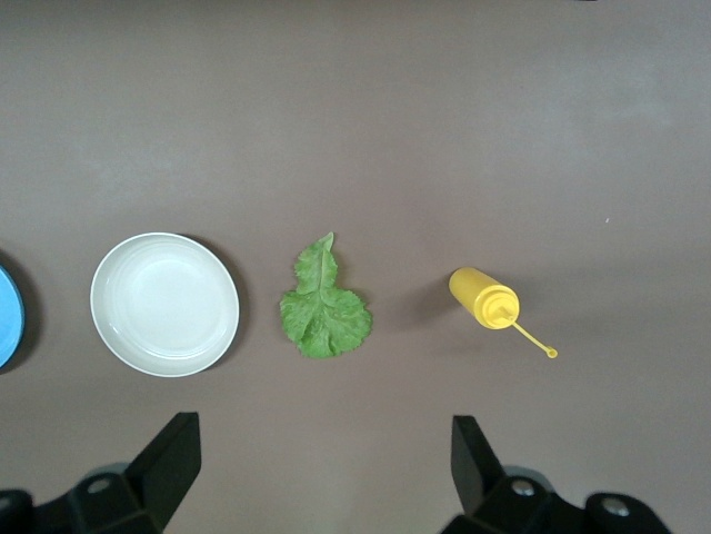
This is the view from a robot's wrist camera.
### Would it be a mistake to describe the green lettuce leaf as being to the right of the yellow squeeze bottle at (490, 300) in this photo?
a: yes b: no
a

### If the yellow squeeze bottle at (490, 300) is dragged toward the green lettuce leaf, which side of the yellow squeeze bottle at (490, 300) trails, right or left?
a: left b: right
b

